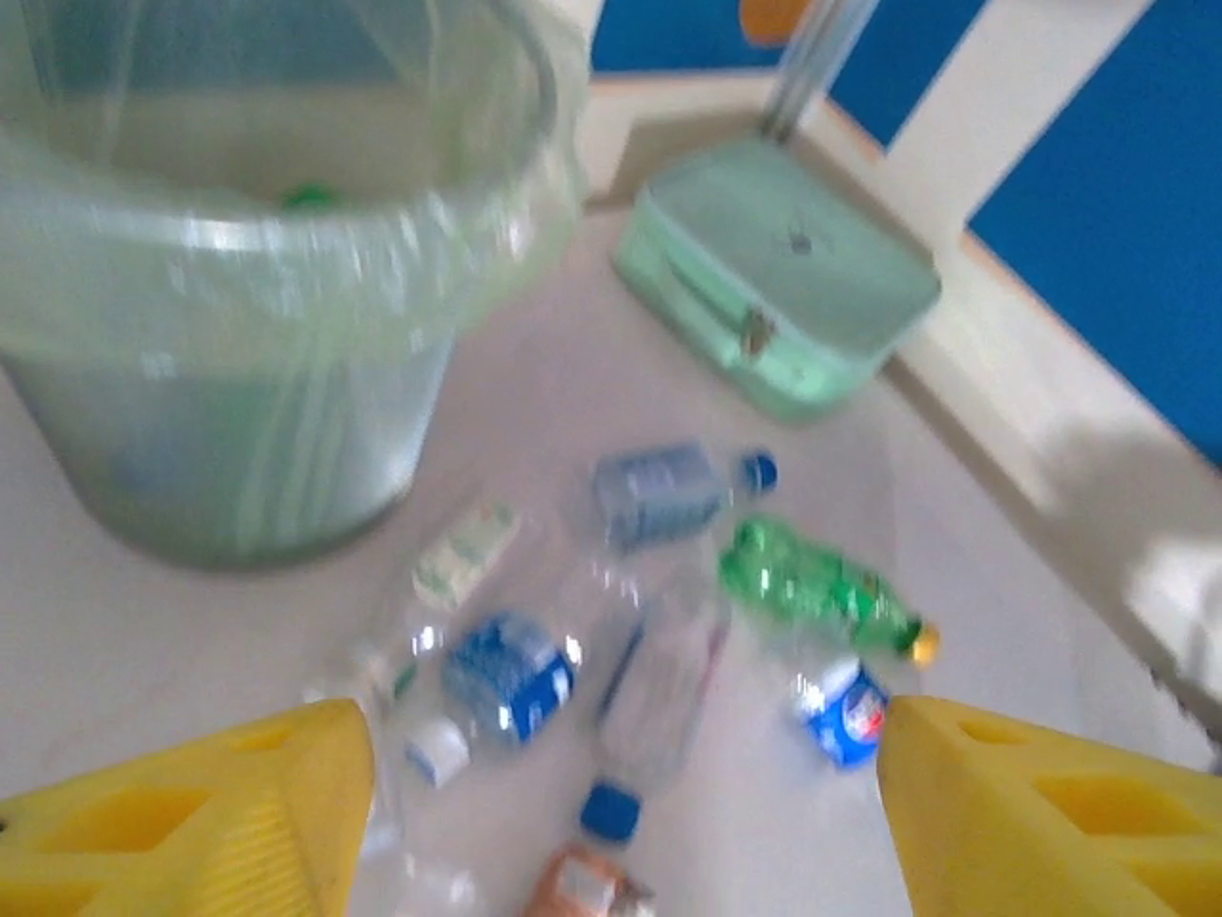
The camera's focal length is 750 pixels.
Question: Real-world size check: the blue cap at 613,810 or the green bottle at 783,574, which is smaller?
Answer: blue cap

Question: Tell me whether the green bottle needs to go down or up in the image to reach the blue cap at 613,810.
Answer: down

